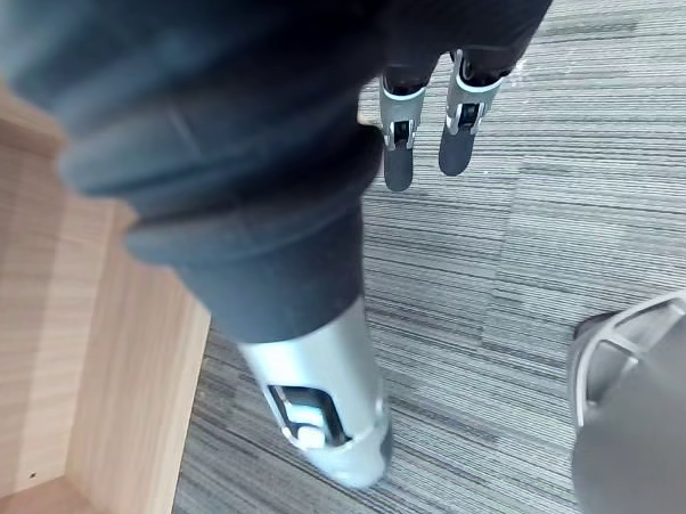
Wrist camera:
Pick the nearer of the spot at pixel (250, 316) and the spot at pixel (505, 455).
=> The spot at pixel (250, 316)
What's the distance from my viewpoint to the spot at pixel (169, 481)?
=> 77.8 cm
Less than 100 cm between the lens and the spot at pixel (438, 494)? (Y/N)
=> Y
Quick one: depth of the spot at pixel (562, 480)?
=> 44.9 cm
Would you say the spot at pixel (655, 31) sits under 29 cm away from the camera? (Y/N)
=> N
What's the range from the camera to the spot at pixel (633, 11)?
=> 48.8 cm
